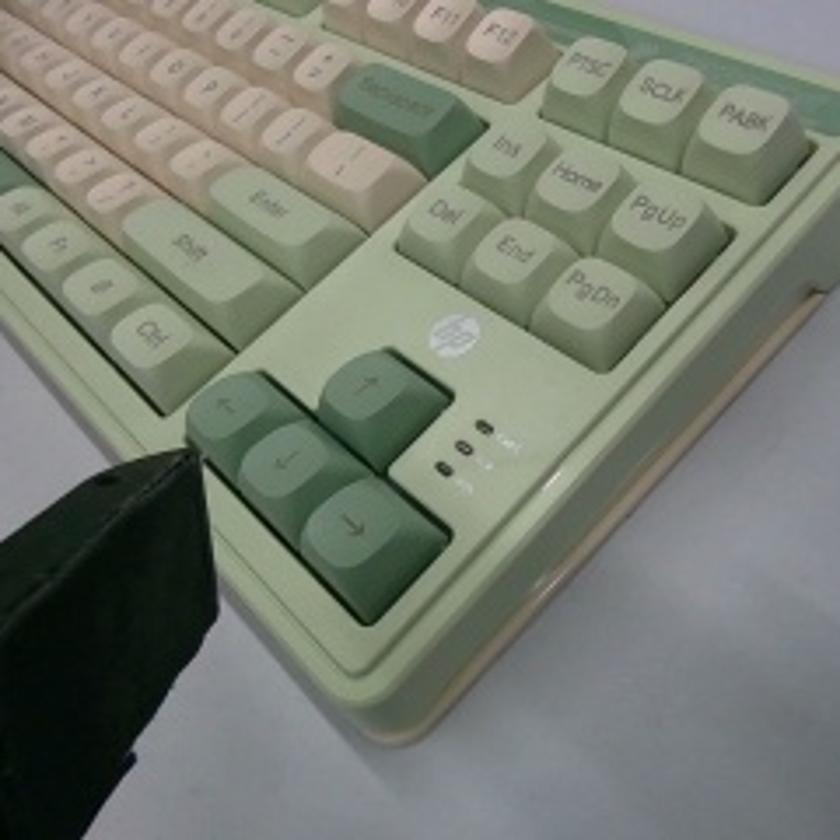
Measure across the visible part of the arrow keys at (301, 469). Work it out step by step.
Actual size ~ 1.7 cm
Opposite edges: (260, 513), (330, 440)
Apparent size = sqrt((330 - 260)**2 + (513 - 440)**2) = 101 px
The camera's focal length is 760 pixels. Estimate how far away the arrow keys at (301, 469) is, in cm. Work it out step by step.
Depth = focal length * actual size / apparent size = 760 * 1.7 / 101 = 12.8 cm
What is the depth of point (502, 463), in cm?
12.6
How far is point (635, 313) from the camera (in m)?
0.131
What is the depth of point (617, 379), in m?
0.129
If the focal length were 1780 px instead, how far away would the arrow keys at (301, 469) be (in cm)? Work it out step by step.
Depth = focal length * actual size / apparent size = 1780 * 1.7 / 101 = 30.0 cm
